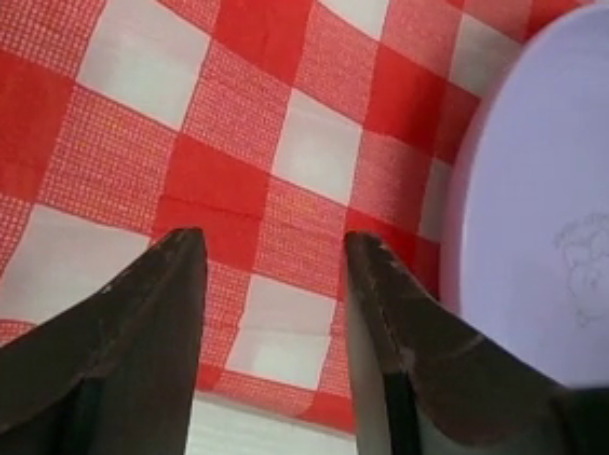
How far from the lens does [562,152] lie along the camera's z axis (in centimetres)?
31.1

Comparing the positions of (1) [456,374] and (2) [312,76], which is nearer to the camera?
(1) [456,374]

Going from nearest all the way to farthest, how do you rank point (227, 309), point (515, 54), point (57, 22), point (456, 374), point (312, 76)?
point (456, 374), point (57, 22), point (227, 309), point (312, 76), point (515, 54)

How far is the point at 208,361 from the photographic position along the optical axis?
0.220m

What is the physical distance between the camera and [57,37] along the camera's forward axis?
0.186 m

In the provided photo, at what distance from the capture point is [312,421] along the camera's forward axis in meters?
0.249

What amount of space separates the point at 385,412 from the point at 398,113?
0.183m

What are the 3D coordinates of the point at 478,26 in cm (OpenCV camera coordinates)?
(6.1, -7.1, 29.1)

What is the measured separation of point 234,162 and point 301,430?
8.5 centimetres

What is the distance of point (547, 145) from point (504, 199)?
0.031 metres

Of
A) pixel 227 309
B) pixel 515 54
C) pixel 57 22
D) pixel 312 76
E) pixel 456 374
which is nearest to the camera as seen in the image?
pixel 456 374

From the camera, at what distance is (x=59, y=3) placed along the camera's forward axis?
185 mm

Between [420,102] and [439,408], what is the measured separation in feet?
0.682

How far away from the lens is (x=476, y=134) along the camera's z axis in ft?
0.855

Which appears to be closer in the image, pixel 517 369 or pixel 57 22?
pixel 517 369

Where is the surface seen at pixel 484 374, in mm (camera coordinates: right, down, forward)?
(18, 15, 87)

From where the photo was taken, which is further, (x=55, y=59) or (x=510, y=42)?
(x=510, y=42)

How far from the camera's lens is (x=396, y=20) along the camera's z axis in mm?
267

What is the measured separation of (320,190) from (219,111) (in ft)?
0.140

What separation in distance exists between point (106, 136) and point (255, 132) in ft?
0.153

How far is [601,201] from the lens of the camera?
32.5cm

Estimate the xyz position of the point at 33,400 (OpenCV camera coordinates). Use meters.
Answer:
(-0.025, 0.016, 0.079)

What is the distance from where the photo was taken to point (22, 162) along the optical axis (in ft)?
0.602
